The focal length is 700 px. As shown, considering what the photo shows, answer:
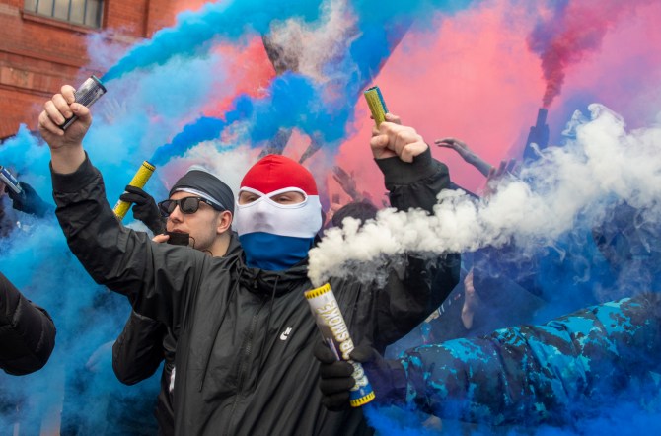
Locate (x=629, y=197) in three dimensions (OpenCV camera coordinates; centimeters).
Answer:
(90, -6, 212)

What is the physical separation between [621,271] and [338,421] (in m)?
1.05

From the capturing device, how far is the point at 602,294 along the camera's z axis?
8.26 feet

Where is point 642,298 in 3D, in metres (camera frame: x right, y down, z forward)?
(0.97, 0.25, 2.19)

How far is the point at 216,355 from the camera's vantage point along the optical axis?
89.8 inches

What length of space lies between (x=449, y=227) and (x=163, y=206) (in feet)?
7.28

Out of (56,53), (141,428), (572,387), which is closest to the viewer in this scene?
(572,387)

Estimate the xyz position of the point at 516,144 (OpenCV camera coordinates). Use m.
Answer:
(1.18, -0.47, 4.47)

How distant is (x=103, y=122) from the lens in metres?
5.47

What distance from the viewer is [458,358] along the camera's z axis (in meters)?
2.16

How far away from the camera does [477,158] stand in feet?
13.8

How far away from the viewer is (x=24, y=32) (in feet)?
35.0

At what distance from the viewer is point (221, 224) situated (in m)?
3.76

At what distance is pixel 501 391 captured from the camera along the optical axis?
83.4 inches

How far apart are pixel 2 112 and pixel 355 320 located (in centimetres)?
961

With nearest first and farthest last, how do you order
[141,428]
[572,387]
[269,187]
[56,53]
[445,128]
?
[572,387]
[269,187]
[141,428]
[445,128]
[56,53]

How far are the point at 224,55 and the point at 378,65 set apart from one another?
123 cm

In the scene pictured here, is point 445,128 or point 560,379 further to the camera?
point 445,128

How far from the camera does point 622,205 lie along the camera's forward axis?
2.17m

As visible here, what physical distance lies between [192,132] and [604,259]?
3.16 m

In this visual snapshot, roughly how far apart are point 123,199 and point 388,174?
2.24 m

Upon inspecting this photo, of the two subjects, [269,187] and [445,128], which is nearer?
[269,187]

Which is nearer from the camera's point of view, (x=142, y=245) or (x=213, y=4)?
(x=142, y=245)
